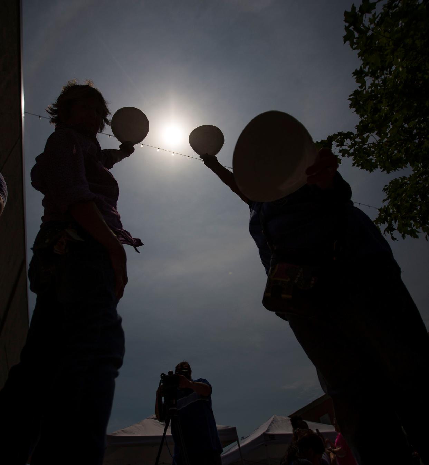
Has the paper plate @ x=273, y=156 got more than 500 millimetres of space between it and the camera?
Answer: yes
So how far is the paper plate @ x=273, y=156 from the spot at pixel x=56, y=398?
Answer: Somewhere around 70.3 centimetres.
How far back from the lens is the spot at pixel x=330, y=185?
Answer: The depth is 96.6 centimetres.
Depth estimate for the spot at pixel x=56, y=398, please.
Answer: I'd say 69.8 centimetres.
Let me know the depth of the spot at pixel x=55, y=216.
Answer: Somewhere near 96.6 centimetres.
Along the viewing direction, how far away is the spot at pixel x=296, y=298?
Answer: 87.8 centimetres or so.
